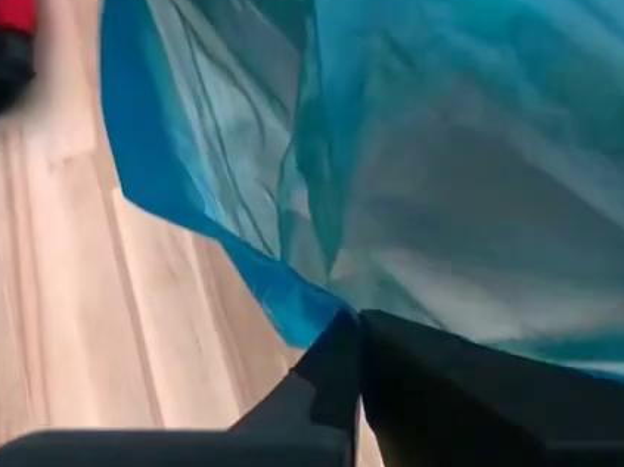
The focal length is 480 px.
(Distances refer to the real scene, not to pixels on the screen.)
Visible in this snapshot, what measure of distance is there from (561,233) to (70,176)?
1.089ft

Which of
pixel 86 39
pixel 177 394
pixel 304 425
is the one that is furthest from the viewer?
pixel 86 39

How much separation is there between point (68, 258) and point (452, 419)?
335 mm

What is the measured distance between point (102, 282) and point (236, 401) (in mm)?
125

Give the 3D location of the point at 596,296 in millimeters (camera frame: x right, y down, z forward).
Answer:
(160, 36, 265)

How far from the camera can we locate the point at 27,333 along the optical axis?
32.8 cm

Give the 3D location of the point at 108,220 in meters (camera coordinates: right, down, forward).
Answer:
(-0.145, -0.009, 0.337)

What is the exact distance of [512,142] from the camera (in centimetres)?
27.5

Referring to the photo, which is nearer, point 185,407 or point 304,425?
point 304,425

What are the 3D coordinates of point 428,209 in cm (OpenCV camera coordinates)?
(6.9, -1.4, 28.4)

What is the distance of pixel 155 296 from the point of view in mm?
322

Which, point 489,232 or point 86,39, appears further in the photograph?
point 86,39

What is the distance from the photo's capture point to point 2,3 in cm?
33.7

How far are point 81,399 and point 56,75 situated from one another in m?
0.242

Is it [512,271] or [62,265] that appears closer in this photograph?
[512,271]

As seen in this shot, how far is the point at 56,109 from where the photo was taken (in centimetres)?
36.1

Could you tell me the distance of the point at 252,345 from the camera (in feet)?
1.010

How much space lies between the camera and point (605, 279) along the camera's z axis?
0.267m

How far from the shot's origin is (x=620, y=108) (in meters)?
0.265

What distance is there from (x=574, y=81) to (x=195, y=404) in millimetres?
299

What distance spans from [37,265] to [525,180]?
0.330 metres

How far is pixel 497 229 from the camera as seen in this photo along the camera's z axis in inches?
10.99

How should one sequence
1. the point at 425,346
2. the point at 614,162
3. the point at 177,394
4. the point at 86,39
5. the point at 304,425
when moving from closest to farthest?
the point at 304,425 → the point at 425,346 → the point at 614,162 → the point at 177,394 → the point at 86,39
